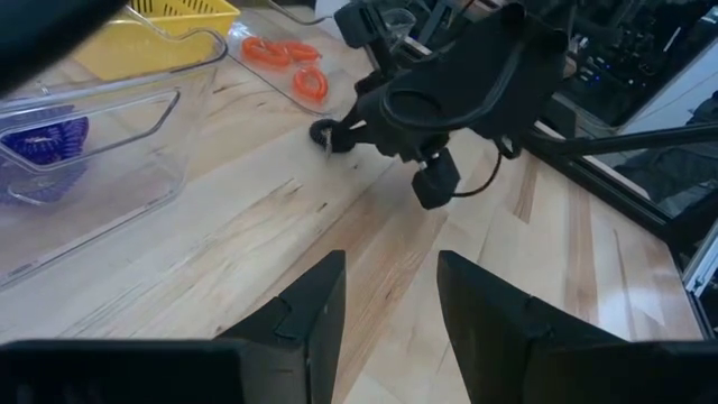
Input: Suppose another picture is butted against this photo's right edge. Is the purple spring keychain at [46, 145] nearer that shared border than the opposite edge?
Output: no
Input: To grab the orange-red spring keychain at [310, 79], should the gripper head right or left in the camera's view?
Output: left
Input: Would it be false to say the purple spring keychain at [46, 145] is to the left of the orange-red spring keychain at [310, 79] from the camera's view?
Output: no
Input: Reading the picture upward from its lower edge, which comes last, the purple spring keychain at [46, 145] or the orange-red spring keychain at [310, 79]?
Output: the orange-red spring keychain
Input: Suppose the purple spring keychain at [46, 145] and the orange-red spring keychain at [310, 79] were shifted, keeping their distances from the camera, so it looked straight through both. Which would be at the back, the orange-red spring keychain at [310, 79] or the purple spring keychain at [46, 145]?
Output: the orange-red spring keychain
